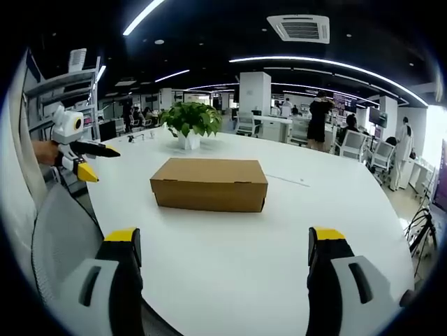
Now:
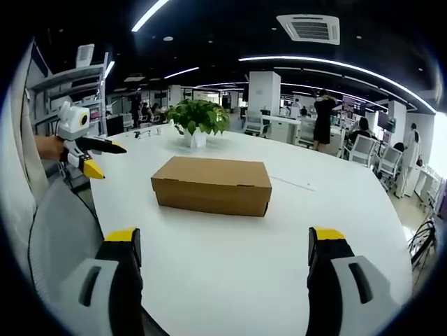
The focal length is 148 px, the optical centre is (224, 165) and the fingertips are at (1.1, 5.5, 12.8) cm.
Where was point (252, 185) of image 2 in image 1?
[249, 181]
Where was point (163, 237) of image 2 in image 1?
[164, 236]
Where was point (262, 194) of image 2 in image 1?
[258, 190]
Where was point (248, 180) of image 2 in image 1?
[245, 178]
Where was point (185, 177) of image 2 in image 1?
[183, 177]
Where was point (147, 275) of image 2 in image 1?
[146, 275]
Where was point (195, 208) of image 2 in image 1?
[194, 207]
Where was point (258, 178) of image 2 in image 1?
[253, 175]
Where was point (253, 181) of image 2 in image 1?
[249, 178]
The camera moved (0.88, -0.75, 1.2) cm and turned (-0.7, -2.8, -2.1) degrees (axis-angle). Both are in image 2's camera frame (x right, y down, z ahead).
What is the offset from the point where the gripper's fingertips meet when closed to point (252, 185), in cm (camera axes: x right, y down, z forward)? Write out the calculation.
Same point in image 1: (249, 181)
Lens distortion: small
Corrected for the turn = (249, 181) rotated by (0.7, 2.8, 2.1) degrees = (256, 180)
Disparity in y = 180 - 185 = -5 px, too small to triangulate
Estimated depth: about 32.7 cm
Right of the camera: about 6.4 cm
Down from the camera: about 4.4 cm
Offset = (right, down, depth) - fingertips = (6.4, 4.4, 32.7) - (1.1, 5.5, 12.8) = (5.3, -1.1, 19.9) cm
If I closed now, would that point be between the fingertips? no
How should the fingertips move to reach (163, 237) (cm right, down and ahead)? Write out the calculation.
Same point in image 1: (164, 236)
Lens distortion: too large to triangulate
Estimated depth: about 27.8 cm
Right of the camera: about -13.3 cm
Down from the camera: about 15.9 cm
Offset = (right, down, depth) - fingertips = (-13.3, 15.9, 27.8) - (1.1, 5.5, 12.8) = (-14.4, 10.4, 15.0) cm
If I closed now, would that point be between the fingertips? no
